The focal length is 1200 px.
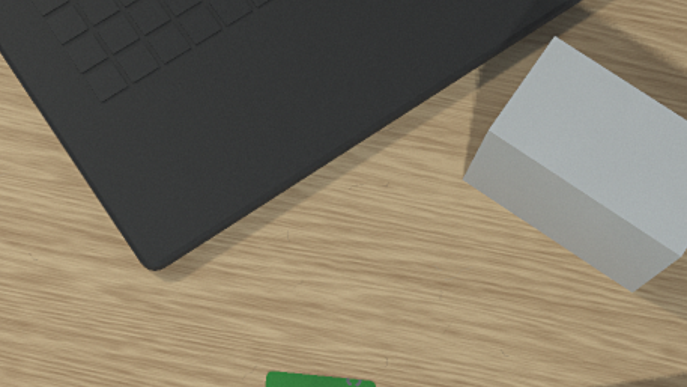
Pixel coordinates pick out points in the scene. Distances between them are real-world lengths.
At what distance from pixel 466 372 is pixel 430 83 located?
0.488 ft

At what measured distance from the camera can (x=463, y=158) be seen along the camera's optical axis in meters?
0.63

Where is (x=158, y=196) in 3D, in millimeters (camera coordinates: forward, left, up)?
(596, 92, -1)

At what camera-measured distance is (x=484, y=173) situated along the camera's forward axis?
1.964 ft

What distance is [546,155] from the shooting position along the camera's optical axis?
0.55 m

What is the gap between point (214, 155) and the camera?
0.60m

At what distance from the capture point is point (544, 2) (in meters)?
0.64

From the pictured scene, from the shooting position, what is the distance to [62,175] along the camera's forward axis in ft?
2.00

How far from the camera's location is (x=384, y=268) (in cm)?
60.5

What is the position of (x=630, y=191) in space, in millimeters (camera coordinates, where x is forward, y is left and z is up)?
(550, -129, 0)

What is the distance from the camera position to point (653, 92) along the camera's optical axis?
2.115 feet

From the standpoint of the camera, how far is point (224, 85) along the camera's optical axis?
2.023 feet

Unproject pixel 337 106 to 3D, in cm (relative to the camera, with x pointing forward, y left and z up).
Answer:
(61.7, 0.3, 4.4)
